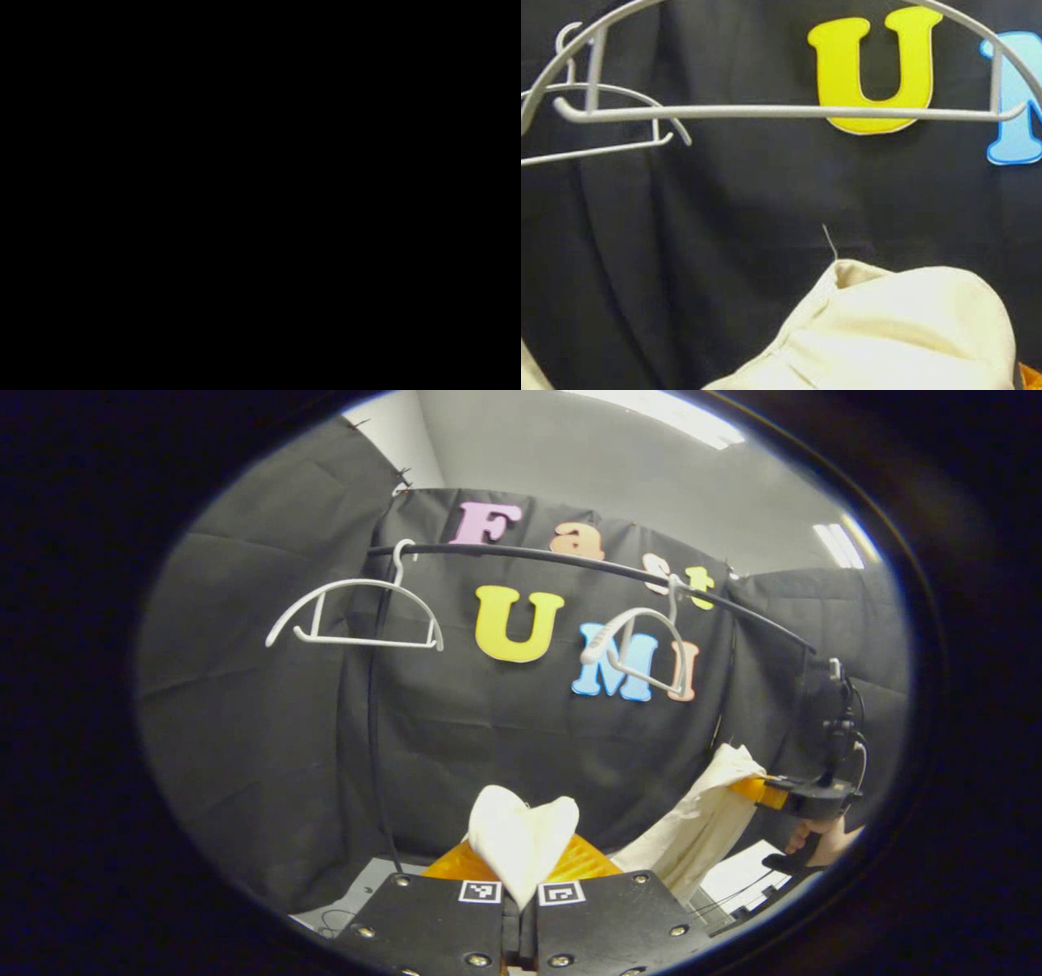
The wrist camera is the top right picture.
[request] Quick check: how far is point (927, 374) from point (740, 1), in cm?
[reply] 116.2
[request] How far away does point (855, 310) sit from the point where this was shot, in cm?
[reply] 12.7
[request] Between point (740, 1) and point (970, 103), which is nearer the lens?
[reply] point (970, 103)
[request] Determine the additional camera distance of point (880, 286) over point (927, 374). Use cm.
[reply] 3.2
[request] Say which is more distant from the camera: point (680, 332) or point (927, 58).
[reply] point (680, 332)
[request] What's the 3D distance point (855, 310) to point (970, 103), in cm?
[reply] 79.9
